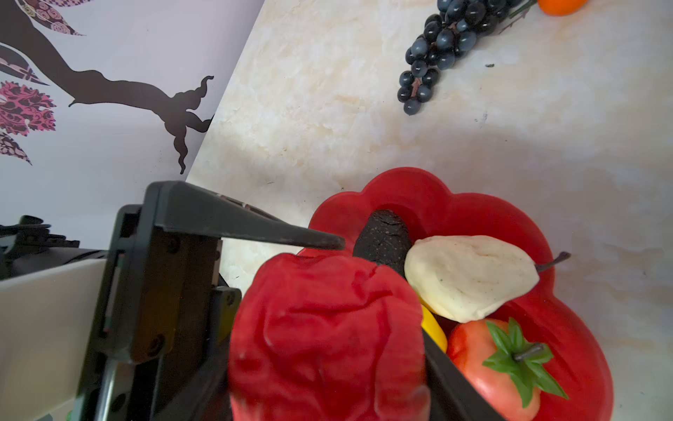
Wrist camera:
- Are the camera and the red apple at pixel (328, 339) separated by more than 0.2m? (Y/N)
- N
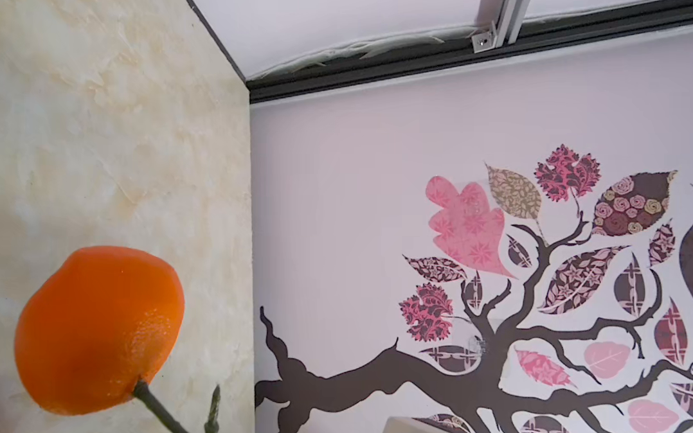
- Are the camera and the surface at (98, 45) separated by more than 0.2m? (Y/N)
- Y
